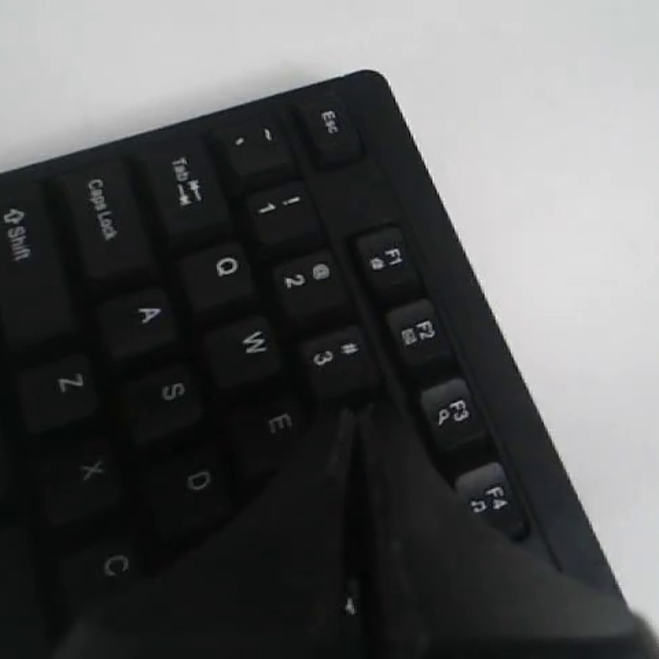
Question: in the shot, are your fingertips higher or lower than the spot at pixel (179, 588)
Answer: Higher.

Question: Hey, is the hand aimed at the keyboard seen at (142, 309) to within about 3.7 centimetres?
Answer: No.

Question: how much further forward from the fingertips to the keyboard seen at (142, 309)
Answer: About 3.9 centimetres.

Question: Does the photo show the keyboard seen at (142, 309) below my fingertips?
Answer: No.

